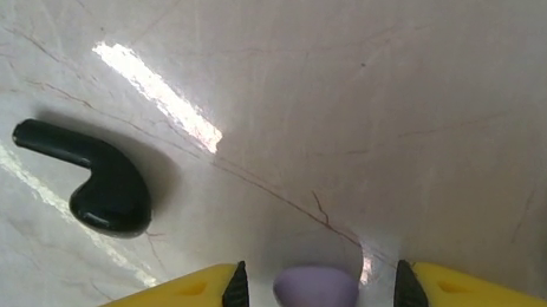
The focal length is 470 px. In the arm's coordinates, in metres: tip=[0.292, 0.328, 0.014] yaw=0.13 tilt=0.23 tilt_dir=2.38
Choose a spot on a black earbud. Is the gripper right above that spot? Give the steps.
Black earbud: pixel (118, 188)
Going straight down, the gripper lands at: (320, 287)
Offset right in the picture: about -0.039 m
Offset up in the picture: about 0.021 m
Picture right, in the arm's axes = (cos(yaw), sin(yaw)) = (cos(0.13), sin(0.13)) = (0.992, 0.130)
Picture up, in the arm's axes = (-sin(yaw), cos(yaw)) = (-0.130, 0.992)
Move = offset right * picture right + offset up * picture up = -0.039 * (0.992, 0.130) + 0.021 * (-0.130, 0.992) = (-0.041, 0.016) m
Target = tip + move = (0.292, 0.328) + (-0.041, 0.016) = (0.251, 0.344) m
Length of the move = sqrt((-0.041)^2 + 0.016^2) = 0.044 m
Lined up (within 0.02 m)? 0.044 >= 0.02, so no
